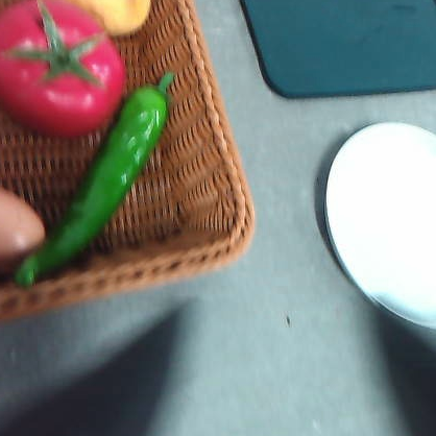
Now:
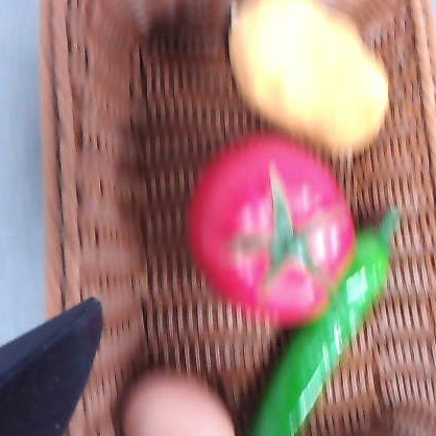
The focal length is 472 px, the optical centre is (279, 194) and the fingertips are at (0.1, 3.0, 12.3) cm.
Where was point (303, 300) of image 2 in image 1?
[83, 102]
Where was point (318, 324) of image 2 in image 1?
[112, 146]
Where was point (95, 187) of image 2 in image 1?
out of view
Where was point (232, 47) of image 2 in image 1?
out of view
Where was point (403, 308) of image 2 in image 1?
[183, 137]
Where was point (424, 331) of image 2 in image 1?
[197, 145]
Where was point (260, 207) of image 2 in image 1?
[36, 33]
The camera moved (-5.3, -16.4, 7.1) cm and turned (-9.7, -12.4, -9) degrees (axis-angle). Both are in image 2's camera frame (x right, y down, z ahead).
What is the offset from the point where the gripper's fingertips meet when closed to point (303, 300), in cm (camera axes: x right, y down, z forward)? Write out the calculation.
In image 1: (83, 102)
Lens distortion: small
With the camera's turn undone = (83, 102) rotated by (9.7, 12.4, 9) degrees = (210, 2)
Disparity in y = 2 − 300 = -298 px
Pixels from centre = 2 − 194 = -192 px
Depth = (focal length × move down − pixels from centre × move ahead) / disparity = (472 × (-16.4) − (-192) × 7.1) / (-298) = (-7740.8 − (-1363.2)) / (-298) = -6377.6 / (-298) = 21.4 cm
Right of the camera = (x − centre x) × depth / focal length = (303 − 279) × 21.4 / 472 = 1.1 cm
Down from the camera = (y − centre y) × depth / focal length = (300 − 194) × 21.4 / 472 = 4.8 cm
Offset = (right, down, depth) − fingertips = (1.1, 4.8, 21.4) − (0.1, 3.0, 12.3) = (1.0, 1.8, 9.1) cm
Between the fingers? no
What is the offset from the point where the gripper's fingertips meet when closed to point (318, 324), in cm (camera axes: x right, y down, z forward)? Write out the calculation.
In image 1: (112, 146)
Lens distortion: small
With the camera's turn undone = (112, 146) rotated by (9.7, 12.4, 9) degrees = (232, 50)
Disparity in y = 50 − 324 = -274 px
Pixels from centre = 50 − 194 = -144 px
Depth = (focal length × move down − pixels from centre × move ahead) / disparity = (472 × (-16.4) − (-144) × 7.1) / (-274) = (-7740.8 − (-1022.4)) / (-274) = -6718.4 / (-274) = 24.5 cm
Right of the camera = (x − centre x) × depth / focal length = (318 − 279) × 24.5 / 472 = 2.0 cm
Down from the camera = (y − centre y) × depth / focal length = (324 − 194) × 24.5 / 472 = 6.7 cm
Offset = (right, down, depth) − fingertips = (2.0, 6.7, 24.5) − (0.1, 3.0, 12.3) = (1.9, 3.7, 12.2) cm
Between the fingers? no
